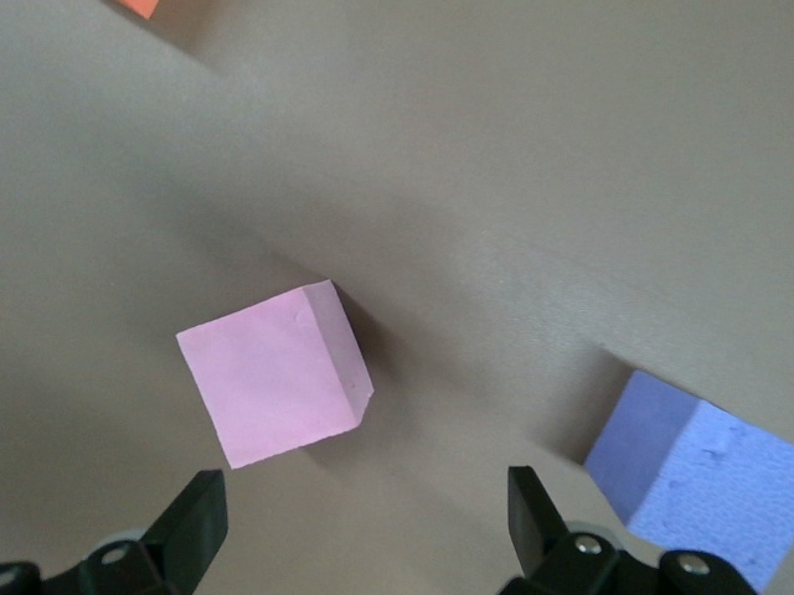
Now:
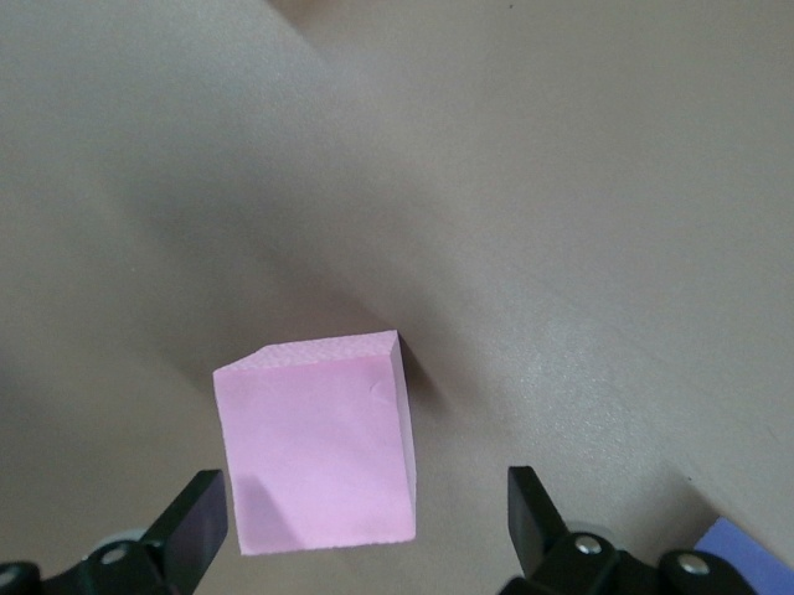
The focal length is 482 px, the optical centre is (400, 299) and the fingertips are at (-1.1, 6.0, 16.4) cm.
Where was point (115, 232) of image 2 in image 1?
[90, 256]
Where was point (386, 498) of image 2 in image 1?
[329, 400]
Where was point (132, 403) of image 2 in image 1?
[137, 391]
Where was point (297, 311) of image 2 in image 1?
[249, 284]
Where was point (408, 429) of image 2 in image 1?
[357, 354]
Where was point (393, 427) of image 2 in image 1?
[320, 343]
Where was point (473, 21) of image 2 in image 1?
[331, 11]
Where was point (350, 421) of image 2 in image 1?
[286, 346]
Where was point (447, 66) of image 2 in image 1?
[318, 53]
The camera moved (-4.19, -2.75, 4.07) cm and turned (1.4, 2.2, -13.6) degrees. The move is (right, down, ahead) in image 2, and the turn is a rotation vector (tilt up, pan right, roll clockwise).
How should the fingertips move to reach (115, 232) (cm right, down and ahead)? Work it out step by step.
Match in image 1: (90, 256)
Lens distortion: small
Without the rotation = (90, 256) rotated by (-1.4, -2.2, 13.6) degrees = (83, 191)
Parallax in y = 191 - 232 = -41 px
Pixels from centre = 191 - 299 = -108 px
Depth = (focal length * move down - pixels from centre * move ahead) / parallax = (482 * (-2.75) - (-108) * 4.07) / (-41) = (-1325.5 - (-439.56)) / (-41) = -885.94 / (-41) = 21.6 cm
Right of the camera = (x - centre x) * depth / focal length = (115 - 400) * 21.6 / 482 = -12.8 cm
Down from the camera = (y - centre y) * depth / focal length = (232 - 299) * 21.6 / 482 = -3.0 cm
Offset = (right, down, depth) - fingertips = (-12.8, -3.0, 21.6) - (-1.1, 6.0, 16.4) = (-11.7, -9.0, 5.2) cm
Between the fingers? no
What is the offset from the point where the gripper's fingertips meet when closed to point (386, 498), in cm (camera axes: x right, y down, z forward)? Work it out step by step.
Match in image 1: (329, 400)
Lens distortion: small
Without the rotation = (329, 400) rotated by (-1.4, -2.2, 13.6) degrees = (286, 391)
Parallax in y = 391 - 498 = -107 px
Pixels from centre = 391 - 299 = 92 px
Depth = (focal length * move down - pixels from centre * move ahead) / parallax = (482 * (-2.75) - 92 * 4.07) / (-107) = (-1325.5 - 374.44) / (-107) = -1699.94 / (-107) = 15.9 cm
Right of the camera = (x - centre x) * depth / focal length = (386 - 400) * 15.9 / 482 = -0.5 cm
Down from the camera = (y - centre y) * depth / focal length = (498 - 299) * 15.9 / 482 = 6.6 cm
Offset = (right, down, depth) - fingertips = (-0.5, 6.6, 15.9) - (-1.1, 6.0, 16.4) = (0.6, 0.6, -0.5) cm
Between the fingers? yes
